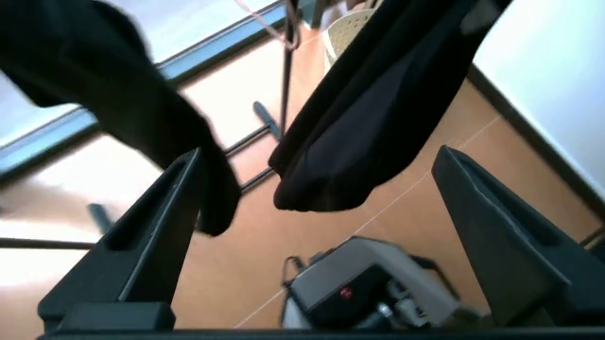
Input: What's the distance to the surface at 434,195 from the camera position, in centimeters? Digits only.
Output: 129.2
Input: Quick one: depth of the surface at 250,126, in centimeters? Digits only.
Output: 126.2
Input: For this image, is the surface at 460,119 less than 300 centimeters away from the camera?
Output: yes
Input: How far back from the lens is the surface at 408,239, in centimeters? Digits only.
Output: 122.1
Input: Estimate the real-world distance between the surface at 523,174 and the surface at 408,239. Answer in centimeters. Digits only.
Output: 63.8
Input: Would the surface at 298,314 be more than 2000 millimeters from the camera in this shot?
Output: no
